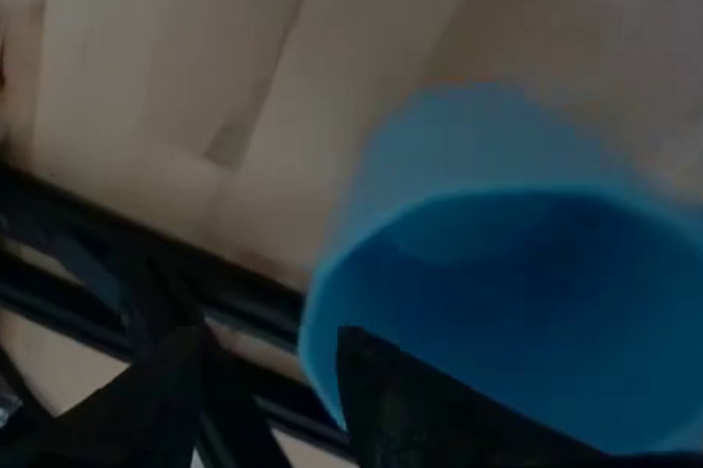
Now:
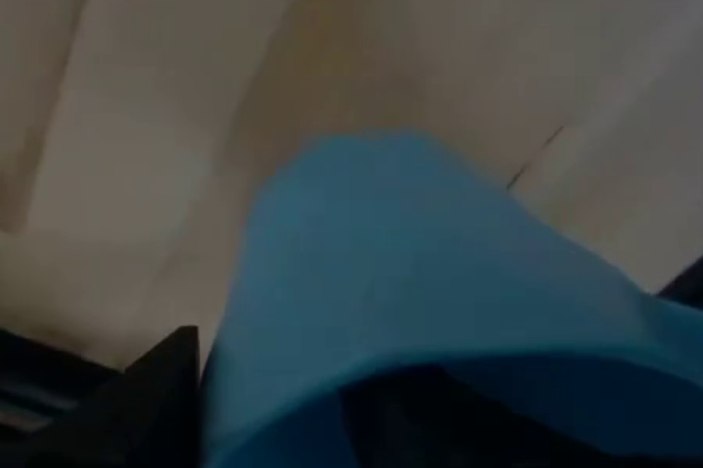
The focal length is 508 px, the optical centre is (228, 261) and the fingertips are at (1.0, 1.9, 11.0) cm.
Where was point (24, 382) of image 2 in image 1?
[242, 298]
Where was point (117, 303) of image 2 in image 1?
[301, 234]
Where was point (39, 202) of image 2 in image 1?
[255, 144]
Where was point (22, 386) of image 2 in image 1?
[243, 301]
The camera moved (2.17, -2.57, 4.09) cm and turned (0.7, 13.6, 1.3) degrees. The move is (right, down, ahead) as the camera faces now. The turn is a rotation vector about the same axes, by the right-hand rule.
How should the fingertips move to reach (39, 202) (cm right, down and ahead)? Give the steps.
Same point in image 1: (255, 144)
Lens distortion: small
Corrected for the turn = (255, 144) rotated by (-0.7, -13.6, -1.3) degrees = (131, 149)
Parallax in x = 131 − 39 = 92 px
Pixels from centre = 131 − 228 = -97 px
Depth = (focal length × move right − pixels from centre × move ahead) ÷ parallax = (508 × 2.17 − (-97) × 4.09) ÷ 92 = (1102.36 − (-396.73)) ÷ 92 = 1499.09 ÷ 92 = 16.3 cm
Right of the camera = (x − centre x) × depth ÷ focal length = (39 − 228) × 16.3 ÷ 508 = -6.1 cm
Down from the camera = (y − centre y) × depth ÷ focal length = (202 − 261) × 16.3 ÷ 508 = -1.9 cm
Offset = (right, down, depth) − fingertips = (-6.1, -1.9, 16.3) − (1.0, 1.9, 11.0) = (-7.1, -3.8, 5.3) cm
Between the fingers? no
